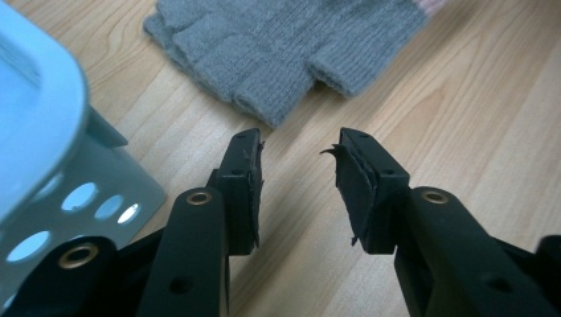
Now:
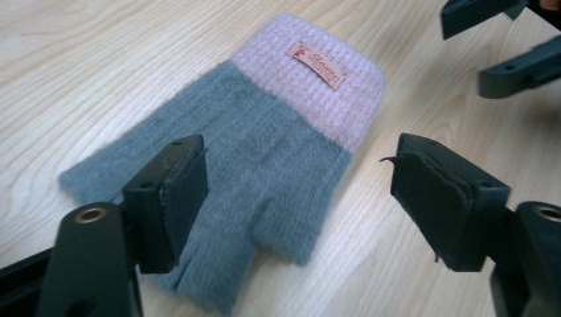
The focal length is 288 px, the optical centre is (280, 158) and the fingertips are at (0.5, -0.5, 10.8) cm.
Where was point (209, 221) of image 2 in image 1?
[270, 50]
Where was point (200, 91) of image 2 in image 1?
out of view
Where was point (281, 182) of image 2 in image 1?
[344, 29]
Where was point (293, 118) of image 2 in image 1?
out of view
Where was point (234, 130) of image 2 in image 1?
out of view
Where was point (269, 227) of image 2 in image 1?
[324, 57]
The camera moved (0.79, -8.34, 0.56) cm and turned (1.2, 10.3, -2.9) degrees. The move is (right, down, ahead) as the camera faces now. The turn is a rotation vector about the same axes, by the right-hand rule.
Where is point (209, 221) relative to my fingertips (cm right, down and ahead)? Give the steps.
Same point in image 1: (270, 50)
Lens distortion: small
Without the rotation = (270, 50) rotated by (-1.2, -10.3, 2.9) degrees = (223, 53)
Disparity in y = 53 - 221 = -168 px
Pixels from centre = 53 - 158 = -105 px
Depth = (focal length × move down - pixels from centre × move ahead) / disparity = (288 × (-8.34) - (-105) × 0.56) / (-168) = (-2401.92 - (-58.8)) / (-168) = -2343.12 / (-168) = 13.9 cm
Right of the camera = (x - centre x) × depth / focal length = (209 - 280) × 13.9 / 288 = -3.4 cm
Down from the camera = (y - centre y) × depth / focal length = (221 - 158) × 13.9 / 288 = 3.0 cm
From the fingertips = (right, down, depth) - fingertips = (-3.4, 3.0, 13.9) - (0.5, -0.5, 10.8) = (-3.9, 3.5, 3.1) cm
Would the fingertips close on that exact spot? no
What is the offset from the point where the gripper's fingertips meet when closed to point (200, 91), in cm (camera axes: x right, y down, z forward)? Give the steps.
Same point in image 1: out of view, so can't triangulate
Estimated depth ≈ 16.3 cm
Right of the camera = (x - centre x) × depth / focal length = (200 - 280) × 16.3 / 288 = -4.5 cm
Down from the camera = (y - centre y) × depth / focal length = (91 - 158) × 16.3 / 288 = -3.8 cm
From the fingertips = (right, down, depth) - fingertips = (-4.5, -3.8, 16.3) - (0.5, -0.5, 10.8) = (-5.0, -3.3, 5.5) cm
Would the fingertips close on that exact spot? no
